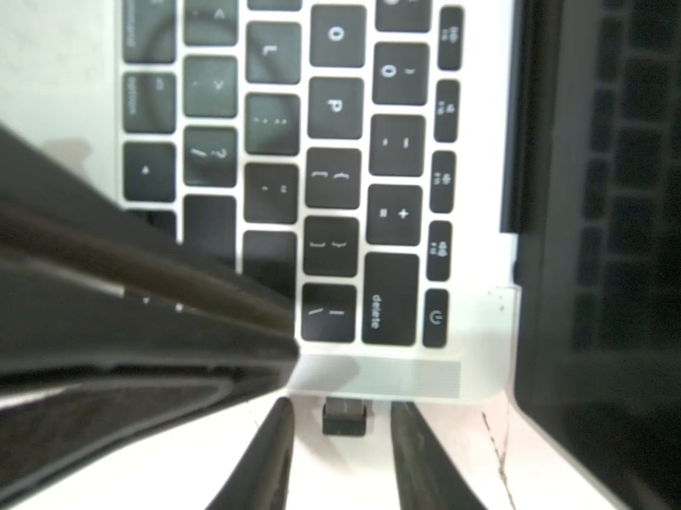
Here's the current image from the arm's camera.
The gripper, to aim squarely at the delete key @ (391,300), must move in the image up.
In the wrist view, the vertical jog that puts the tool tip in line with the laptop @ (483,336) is 2.6 cm up.
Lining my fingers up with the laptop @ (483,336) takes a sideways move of 4.4 cm to the right.
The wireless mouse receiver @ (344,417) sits 0.3 cm from the gripper's fingertips.
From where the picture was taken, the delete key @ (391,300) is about 8.8 cm away.
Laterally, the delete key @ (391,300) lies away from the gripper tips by 1.5 cm to the right.
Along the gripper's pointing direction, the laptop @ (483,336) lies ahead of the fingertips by 0.6 cm.
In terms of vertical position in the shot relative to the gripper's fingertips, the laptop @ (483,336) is further up.
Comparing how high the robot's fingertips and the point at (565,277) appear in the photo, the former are lower.
